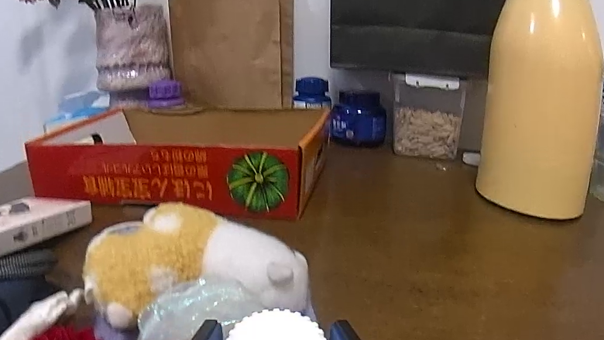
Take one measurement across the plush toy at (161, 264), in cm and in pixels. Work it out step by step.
True size ≈ 12.6 cm
Edges: (83, 272), (294, 251)
Size in the image = √((294 − 83)² + (272 − 251)²) = 212 px
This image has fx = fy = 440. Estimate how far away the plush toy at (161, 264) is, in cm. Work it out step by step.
Depth = focal length × true size ÷ size in the image = 440 × 12.6 ÷ 212 = 26.2 cm
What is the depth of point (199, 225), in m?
0.268
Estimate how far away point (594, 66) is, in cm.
33.6
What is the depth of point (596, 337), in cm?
23.2
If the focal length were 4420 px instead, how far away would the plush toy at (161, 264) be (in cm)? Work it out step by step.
Depth = focal length × true size ÷ size in the image = 4420 × 12.6 ÷ 212 = 262.7 cm
